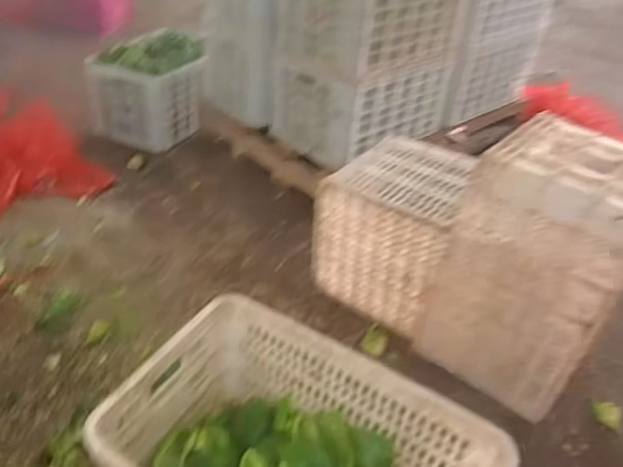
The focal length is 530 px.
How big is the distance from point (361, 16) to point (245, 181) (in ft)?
1.909

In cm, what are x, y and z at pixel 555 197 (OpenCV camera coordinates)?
(39.6, -6.0, 91.9)

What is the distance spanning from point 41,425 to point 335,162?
3.387ft

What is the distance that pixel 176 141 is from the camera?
6.336ft

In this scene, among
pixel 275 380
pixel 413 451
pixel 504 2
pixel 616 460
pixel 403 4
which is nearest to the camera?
pixel 413 451

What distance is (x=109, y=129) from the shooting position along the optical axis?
1850 mm

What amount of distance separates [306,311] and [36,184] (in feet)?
3.022

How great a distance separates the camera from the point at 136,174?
1.660 meters

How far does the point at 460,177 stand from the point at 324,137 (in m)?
0.496

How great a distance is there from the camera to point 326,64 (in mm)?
1482

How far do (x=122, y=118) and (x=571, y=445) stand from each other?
1724 mm

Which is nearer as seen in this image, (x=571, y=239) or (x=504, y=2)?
(x=571, y=239)

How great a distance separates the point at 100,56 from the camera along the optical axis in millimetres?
1788

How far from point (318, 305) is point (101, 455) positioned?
0.694 metres

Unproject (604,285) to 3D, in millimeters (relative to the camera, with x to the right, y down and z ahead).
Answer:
(474, 83, 927)

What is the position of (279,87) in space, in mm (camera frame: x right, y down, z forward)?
(-100, -445, 1613)

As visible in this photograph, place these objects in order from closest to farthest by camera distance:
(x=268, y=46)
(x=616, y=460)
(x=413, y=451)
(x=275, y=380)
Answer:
(x=413, y=451)
(x=275, y=380)
(x=616, y=460)
(x=268, y=46)

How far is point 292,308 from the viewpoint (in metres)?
1.300

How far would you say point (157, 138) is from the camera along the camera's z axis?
1836 millimetres

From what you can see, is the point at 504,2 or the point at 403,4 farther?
the point at 504,2

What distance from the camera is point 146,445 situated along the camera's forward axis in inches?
33.95

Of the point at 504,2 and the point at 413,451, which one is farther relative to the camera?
the point at 504,2

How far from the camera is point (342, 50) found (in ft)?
4.697
